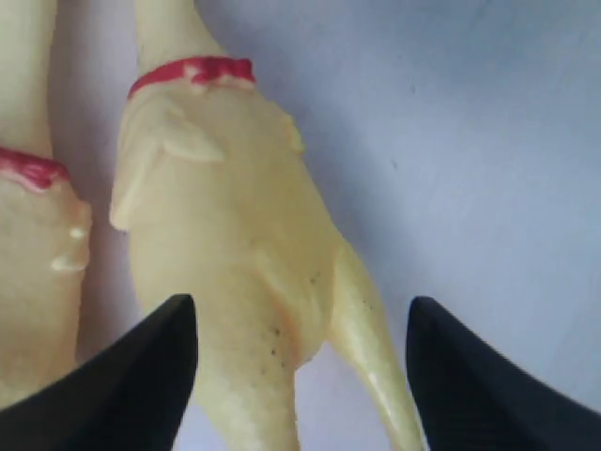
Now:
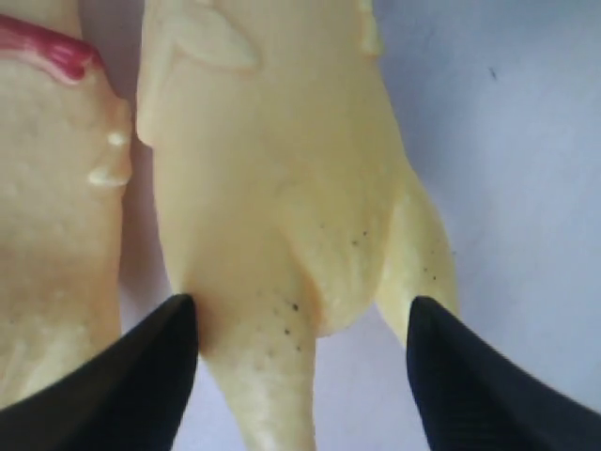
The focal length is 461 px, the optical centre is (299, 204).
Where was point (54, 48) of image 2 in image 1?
[28, 166]
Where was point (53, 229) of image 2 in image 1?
[19, 307]
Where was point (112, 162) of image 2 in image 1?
[72, 251]
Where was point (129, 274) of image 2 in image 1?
[88, 351]
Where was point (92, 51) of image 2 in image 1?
[60, 166]
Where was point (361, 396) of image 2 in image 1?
out of view
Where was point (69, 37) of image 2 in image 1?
[41, 157]
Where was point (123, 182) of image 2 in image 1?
[81, 267]
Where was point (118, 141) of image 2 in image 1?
[79, 234]
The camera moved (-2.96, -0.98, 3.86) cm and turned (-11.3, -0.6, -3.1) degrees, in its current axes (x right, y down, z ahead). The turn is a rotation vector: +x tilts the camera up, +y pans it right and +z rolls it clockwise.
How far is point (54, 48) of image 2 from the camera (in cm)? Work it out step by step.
Same point in image 1: (28, 166)
Lens distortion: small
Without the rotation = (28, 166) rotated by (11.3, 0.6, 3.1) degrees = (29, 57)
Parallax in x = 29 - 54 = -25 px
Pixels from centre = 29 - 299 = -270 px
Depth = (focal length * move right - pixels from centre * move ahead) / parallax = (461 * (-2.96) - (-270) * 3.86) / (-25) = (-1364.56 - (-1042.2)) / (-25) = -322.36 / (-25) = 12.9 cm
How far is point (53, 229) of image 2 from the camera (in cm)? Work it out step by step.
Same point in image 1: (19, 307)
Lens distortion: small
Without the rotation = (19, 307) rotated by (11.3, 0.6, 3.1) degrees = (29, 199)
Parallax in y = 199 - 229 = -30 px
Pixels from centre = 199 - 204 = -5 px
Depth = (focal length * move down - pixels from centre * move ahead) / parallax = (461 * (-0.98) - (-5) * 3.86) / (-30) = (-451.78 - (-19.3)) / (-30) = -432.48 / (-30) = 14.4 cm
